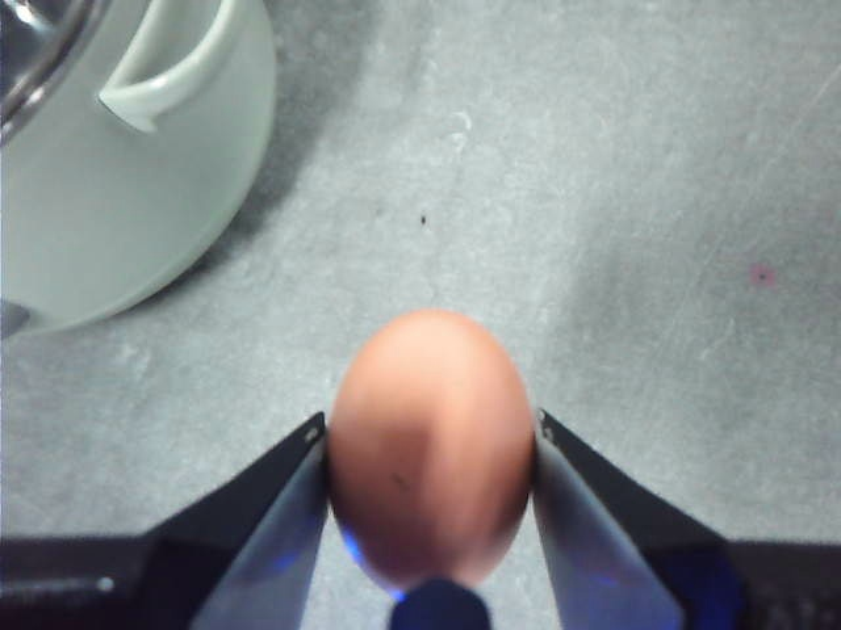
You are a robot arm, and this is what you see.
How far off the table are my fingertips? 14.5 centimeters.
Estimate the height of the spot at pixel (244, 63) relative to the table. 6.6 centimeters.
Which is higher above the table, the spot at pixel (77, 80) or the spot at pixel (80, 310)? The spot at pixel (77, 80).
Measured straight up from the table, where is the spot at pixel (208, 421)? 0.0 centimeters.
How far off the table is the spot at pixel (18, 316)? 6.9 centimeters.
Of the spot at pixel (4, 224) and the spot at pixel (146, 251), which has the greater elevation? The spot at pixel (4, 224).
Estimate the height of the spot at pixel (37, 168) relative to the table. 12.0 centimeters.
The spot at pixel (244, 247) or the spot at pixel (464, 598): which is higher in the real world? The spot at pixel (464, 598).
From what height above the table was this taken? 27.9 centimeters.
